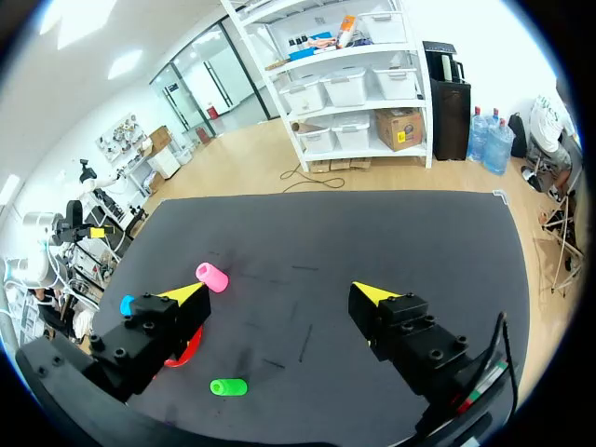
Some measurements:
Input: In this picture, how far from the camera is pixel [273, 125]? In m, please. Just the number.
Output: 3.0
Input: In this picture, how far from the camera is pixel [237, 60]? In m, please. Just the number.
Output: 2.4
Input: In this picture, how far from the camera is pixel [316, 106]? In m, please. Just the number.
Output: 1.2
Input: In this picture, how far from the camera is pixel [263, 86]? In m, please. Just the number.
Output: 2.9
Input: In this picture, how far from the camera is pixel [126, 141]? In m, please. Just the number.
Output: 3.0
